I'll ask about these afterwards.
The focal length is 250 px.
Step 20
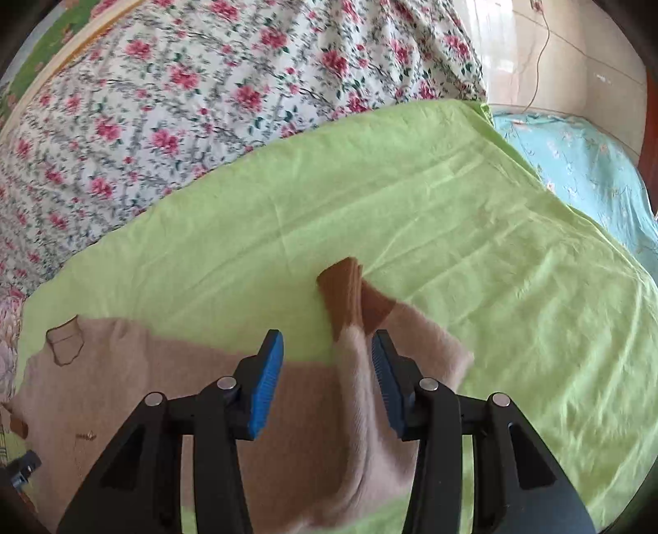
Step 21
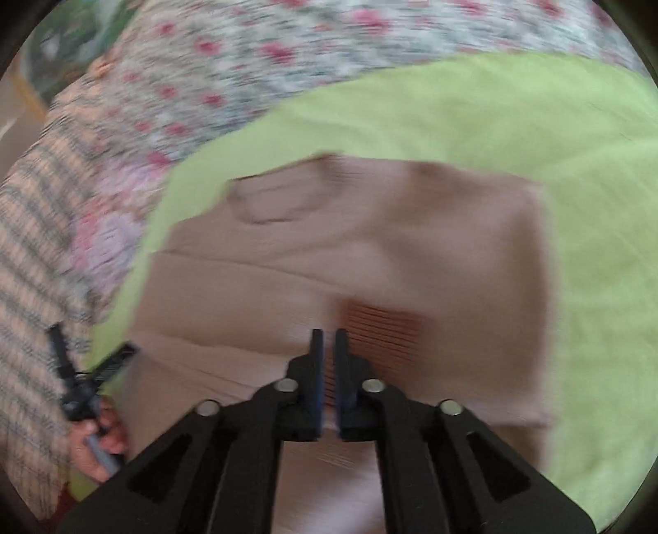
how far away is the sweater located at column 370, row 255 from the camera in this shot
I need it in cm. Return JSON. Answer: {"value_cm": 18.5}
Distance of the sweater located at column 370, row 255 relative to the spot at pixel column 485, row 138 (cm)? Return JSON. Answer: {"value_cm": 17.1}
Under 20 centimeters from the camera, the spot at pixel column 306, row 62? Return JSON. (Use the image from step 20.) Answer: {"value": false}
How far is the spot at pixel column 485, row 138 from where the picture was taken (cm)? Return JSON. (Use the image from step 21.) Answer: {"value_cm": 18.7}
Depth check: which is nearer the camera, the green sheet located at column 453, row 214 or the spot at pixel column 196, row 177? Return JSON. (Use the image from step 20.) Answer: {"value": "green sheet located at column 453, row 214"}
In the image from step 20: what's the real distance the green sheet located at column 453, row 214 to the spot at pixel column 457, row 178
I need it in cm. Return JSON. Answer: {"value_cm": 7.1}
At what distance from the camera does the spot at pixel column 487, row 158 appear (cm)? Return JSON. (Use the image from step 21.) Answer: {"value_cm": 18.4}
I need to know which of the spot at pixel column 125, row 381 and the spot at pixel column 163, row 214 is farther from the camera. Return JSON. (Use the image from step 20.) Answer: {"value": "spot at pixel column 163, row 214"}
